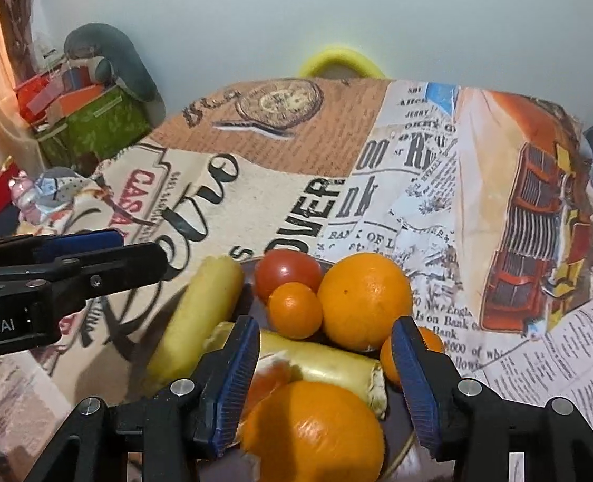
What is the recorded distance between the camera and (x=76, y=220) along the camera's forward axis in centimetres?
34.5

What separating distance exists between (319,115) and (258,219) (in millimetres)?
203

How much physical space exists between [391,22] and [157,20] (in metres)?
1.001

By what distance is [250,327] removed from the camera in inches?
4.16

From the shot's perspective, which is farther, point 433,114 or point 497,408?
point 433,114

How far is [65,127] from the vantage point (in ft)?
3.592

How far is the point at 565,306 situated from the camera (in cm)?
18.3

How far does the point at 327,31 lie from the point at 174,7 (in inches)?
26.82

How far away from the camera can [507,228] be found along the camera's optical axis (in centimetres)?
24.3

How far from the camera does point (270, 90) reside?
1.604ft

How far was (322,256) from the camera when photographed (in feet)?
0.918

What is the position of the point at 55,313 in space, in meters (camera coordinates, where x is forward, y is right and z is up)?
(0.077, -0.074, -0.021)

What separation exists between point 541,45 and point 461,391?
127.7 centimetres

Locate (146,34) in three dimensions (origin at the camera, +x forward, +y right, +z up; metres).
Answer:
(1.173, -0.717, 0.953)

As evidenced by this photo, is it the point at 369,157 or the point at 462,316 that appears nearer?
the point at 462,316

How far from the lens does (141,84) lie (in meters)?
1.272

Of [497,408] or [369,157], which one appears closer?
[497,408]

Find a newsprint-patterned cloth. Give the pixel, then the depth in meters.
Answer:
[570,372], 0.146 meters
